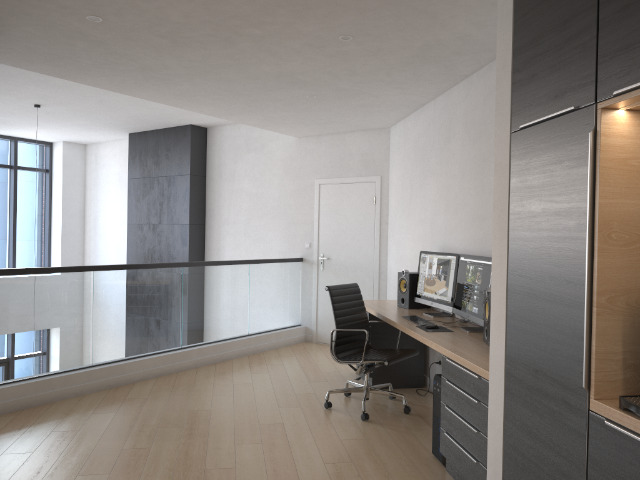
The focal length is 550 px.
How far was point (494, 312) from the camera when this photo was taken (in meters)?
2.68

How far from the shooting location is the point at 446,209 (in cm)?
485

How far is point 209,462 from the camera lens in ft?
11.1

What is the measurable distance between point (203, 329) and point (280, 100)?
2.55 meters

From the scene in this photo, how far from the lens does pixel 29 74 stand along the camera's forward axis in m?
5.68

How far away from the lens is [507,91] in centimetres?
259

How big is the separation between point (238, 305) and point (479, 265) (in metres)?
3.30

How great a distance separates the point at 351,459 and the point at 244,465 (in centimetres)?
67

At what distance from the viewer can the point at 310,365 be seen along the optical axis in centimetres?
595

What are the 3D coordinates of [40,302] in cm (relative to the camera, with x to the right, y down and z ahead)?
(-228, 51, 452)

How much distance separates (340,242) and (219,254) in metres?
2.16

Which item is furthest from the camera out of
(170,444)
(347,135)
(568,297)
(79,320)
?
(347,135)

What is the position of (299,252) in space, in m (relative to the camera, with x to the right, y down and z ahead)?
(-0.27, 0.16, 7.38)

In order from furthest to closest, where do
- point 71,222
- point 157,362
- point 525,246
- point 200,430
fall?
1. point 71,222
2. point 157,362
3. point 200,430
4. point 525,246

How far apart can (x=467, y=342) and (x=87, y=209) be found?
341 inches

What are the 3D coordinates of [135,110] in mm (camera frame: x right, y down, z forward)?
(-2422, -1706, 7292)

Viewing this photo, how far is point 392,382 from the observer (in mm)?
5119

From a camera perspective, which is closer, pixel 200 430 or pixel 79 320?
pixel 200 430

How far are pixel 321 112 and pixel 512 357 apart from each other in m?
3.93

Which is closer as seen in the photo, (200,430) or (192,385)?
(200,430)

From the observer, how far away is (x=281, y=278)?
7025mm

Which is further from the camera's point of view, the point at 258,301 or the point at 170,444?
the point at 258,301

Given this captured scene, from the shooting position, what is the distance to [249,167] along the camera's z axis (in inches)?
311
